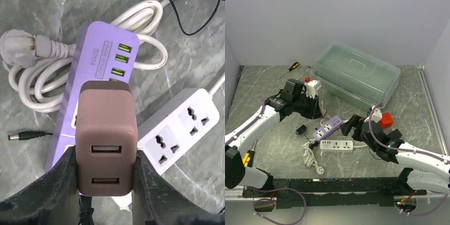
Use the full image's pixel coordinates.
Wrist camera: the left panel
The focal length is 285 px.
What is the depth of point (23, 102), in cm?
26.7
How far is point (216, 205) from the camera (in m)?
0.385
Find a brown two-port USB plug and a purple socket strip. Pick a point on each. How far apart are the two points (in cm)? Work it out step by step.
Brown two-port USB plug: at (105, 135), depth ≈ 11.6 cm
Purple socket strip: at (100, 67), depth ≈ 24.6 cm
Offset across the image ≈ 5.3 cm
Depth offset = 24.6 - 11.6 = 13.0 cm
Straight-line distance = √(offset across the image² + depth offset²) = √(5.3² + 13.0²) = 14.0 cm
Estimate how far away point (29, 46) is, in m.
0.241
